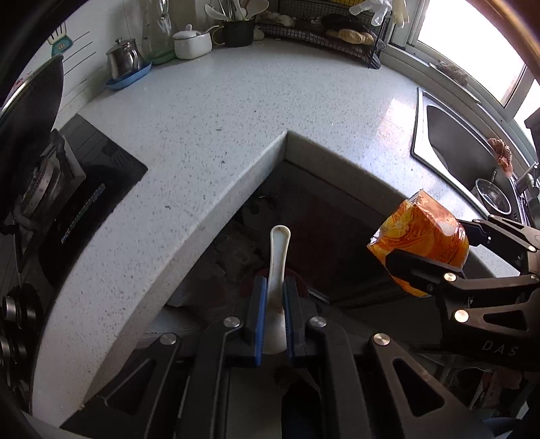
depth of the spot at (x=346, y=283)
Report lengths in mm.
566
depth of the spot at (x=116, y=352)
Report lengths in mm.
136
depth of the spot at (x=282, y=314)
Report lengths in mm.
116
depth of the spot at (x=356, y=129)
Report lengths in mm.
245
depth of the spot at (x=318, y=262)
Report lengths in mm.
562
depth of the spot at (x=99, y=242)
Report lengths in mm.
164
